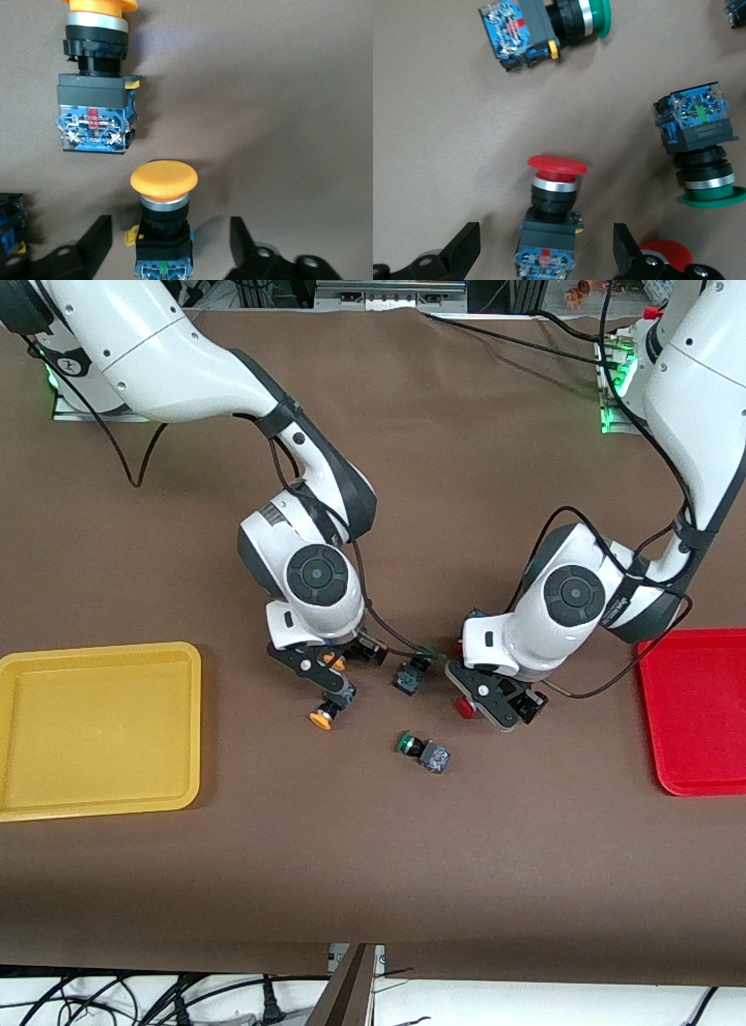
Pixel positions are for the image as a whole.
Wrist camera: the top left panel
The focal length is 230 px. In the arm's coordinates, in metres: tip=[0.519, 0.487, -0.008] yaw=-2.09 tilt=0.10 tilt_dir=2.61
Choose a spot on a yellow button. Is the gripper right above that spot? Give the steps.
Yellow button: at (163, 215)
Going straight down, the gripper lands at: (173, 223)
Gap right in the picture ≈ -0.002 m
Gap up in the picture ≈ 0.026 m
Picture right, in the arm's axes = (cos(yaw), sin(yaw)) = (cos(-2.09), sin(-2.09)) = (-0.496, -0.868)
Picture up, in the arm's axes = (-sin(yaw), cos(yaw)) = (0.868, -0.496)
Move = gap right · picture right + gap up · picture up = -0.002 · (-0.496, -0.868) + 0.026 · (0.868, -0.496) = (0.024, -0.011) m
Target = tip + move = (0.519, 0.487) + (0.024, -0.011) = (0.543, 0.476) m
Distance to move = √(0.024² + (-0.011)²) = 0.026 m
Lined up (within 0.02 m)? 0.026 ≥ 0.02, so no
